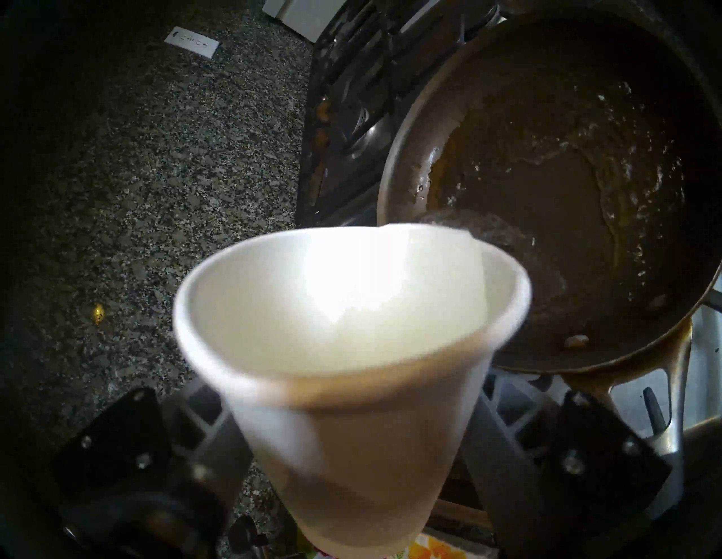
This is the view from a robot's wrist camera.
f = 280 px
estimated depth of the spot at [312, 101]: 51.5 cm.
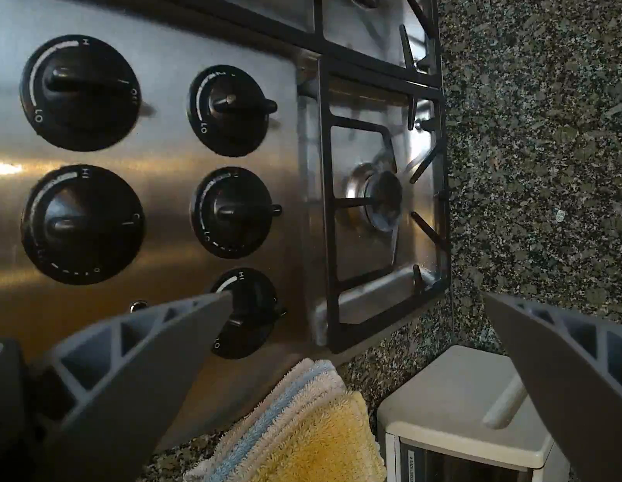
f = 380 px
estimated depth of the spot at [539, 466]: 31.8 cm.
